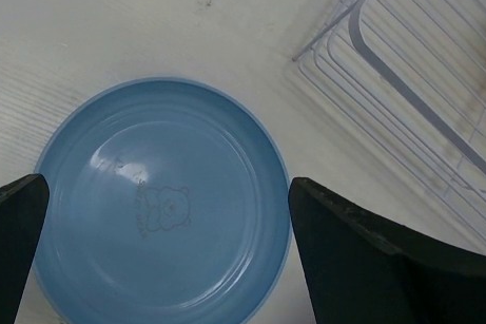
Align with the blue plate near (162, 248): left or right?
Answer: It's left for the blue plate.
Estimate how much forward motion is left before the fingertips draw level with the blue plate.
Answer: 0.050m forward.
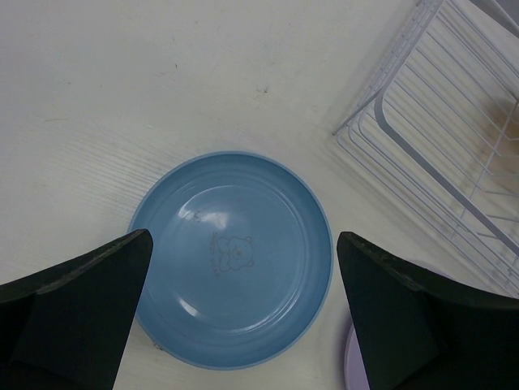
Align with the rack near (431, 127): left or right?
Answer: It's right for the rack.
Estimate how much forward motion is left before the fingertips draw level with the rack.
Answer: 0.252m forward.
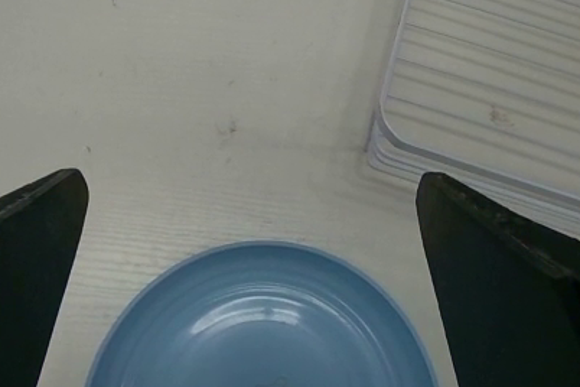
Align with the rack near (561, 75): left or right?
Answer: It's right for the rack.
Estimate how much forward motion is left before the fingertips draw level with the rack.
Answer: 0.214m forward.
